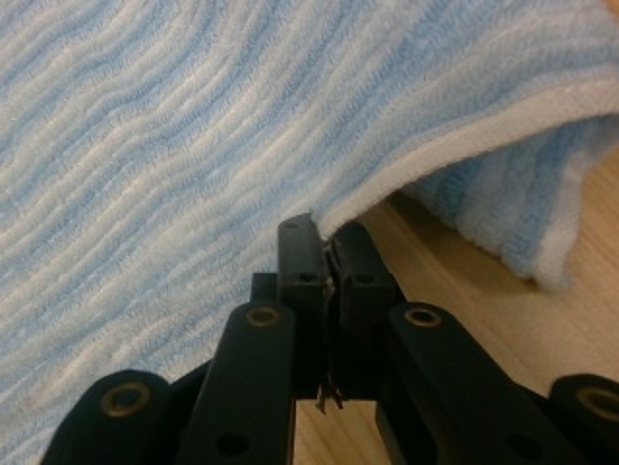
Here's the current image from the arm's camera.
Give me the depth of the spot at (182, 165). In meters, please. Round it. 0.12 meters.
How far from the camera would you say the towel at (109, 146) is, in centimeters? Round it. 13 centimeters.
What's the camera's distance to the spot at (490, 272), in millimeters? 120 millimeters.
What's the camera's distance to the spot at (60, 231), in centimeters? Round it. 13 centimeters.
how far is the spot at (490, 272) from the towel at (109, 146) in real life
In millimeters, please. 118 millimeters.
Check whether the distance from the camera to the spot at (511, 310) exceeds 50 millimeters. Yes.
